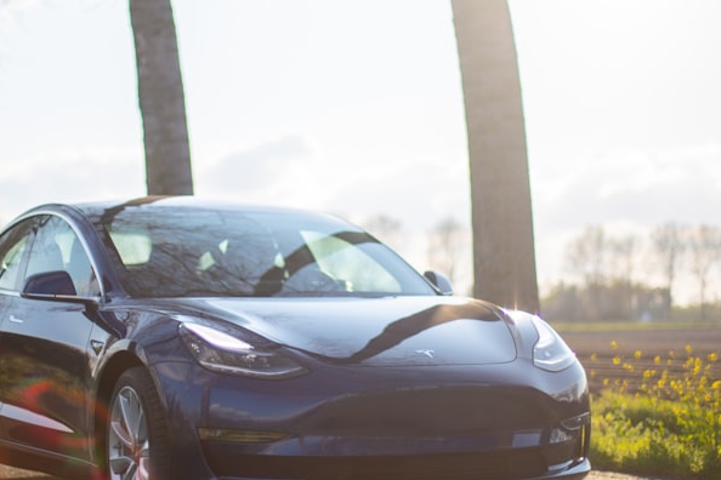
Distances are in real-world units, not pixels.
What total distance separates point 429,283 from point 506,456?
158 cm

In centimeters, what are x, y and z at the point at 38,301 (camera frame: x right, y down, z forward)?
(-163, 31, 662)

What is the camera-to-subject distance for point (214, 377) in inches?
203

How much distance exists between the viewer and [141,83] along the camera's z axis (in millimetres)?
12309

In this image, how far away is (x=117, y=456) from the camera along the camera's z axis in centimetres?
570

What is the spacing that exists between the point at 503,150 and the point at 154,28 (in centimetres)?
411

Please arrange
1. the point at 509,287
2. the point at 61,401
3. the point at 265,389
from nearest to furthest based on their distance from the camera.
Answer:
the point at 265,389
the point at 61,401
the point at 509,287

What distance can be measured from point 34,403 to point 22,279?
894mm

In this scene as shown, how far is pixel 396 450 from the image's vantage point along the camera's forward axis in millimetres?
5125

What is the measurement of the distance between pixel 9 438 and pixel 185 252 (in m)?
1.39

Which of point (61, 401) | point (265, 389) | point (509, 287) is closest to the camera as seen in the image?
point (265, 389)

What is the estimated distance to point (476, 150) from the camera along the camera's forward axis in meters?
9.87

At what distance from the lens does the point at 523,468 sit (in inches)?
213

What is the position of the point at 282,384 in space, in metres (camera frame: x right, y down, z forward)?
(-0.30, 0.56, 5.11)

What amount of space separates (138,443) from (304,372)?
847 millimetres

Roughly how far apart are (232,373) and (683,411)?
13.4ft

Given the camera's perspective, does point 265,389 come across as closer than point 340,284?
Yes

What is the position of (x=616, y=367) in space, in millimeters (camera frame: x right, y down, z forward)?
(5408, 2709, 28182)

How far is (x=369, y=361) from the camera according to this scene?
5.23m

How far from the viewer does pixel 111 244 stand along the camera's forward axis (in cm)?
636

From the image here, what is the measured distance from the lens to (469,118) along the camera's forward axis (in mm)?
9942

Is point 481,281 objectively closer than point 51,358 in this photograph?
No

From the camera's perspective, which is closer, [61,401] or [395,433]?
[395,433]
